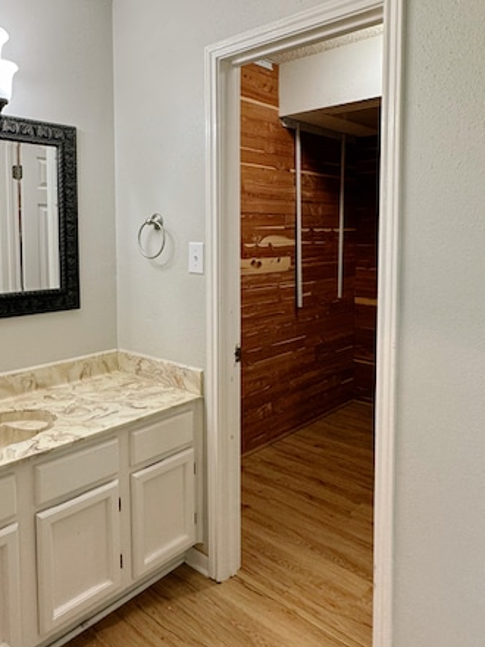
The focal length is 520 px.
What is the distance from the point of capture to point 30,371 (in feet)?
6.74

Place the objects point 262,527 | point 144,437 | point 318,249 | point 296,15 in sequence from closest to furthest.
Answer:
point 296,15 → point 144,437 → point 262,527 → point 318,249

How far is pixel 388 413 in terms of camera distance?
5.42 ft

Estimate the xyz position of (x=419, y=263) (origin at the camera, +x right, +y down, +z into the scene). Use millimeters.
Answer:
(487, -180, 1542)

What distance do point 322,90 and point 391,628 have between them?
99.8 inches

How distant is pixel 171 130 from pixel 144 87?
26cm

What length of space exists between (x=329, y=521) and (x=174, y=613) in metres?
0.99

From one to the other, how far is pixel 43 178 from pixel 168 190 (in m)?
0.53

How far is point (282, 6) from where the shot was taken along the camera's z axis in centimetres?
167

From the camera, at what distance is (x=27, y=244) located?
200 cm

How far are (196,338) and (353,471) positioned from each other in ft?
5.34

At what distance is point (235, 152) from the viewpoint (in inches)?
79.1

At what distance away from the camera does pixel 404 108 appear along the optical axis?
1484 mm

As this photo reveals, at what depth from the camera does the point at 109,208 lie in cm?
231

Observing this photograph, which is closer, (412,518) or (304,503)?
(412,518)

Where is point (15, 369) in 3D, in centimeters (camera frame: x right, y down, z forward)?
(-94, 18, 203)

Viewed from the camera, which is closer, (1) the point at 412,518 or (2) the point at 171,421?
(1) the point at 412,518

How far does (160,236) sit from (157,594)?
4.78 feet

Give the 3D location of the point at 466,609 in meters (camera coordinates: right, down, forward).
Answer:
(0.59, 0.77, 1.62)

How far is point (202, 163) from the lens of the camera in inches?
78.3

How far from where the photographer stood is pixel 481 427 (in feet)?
4.98

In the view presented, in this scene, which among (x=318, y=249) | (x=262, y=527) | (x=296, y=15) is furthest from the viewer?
(x=318, y=249)

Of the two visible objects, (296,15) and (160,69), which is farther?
(160,69)
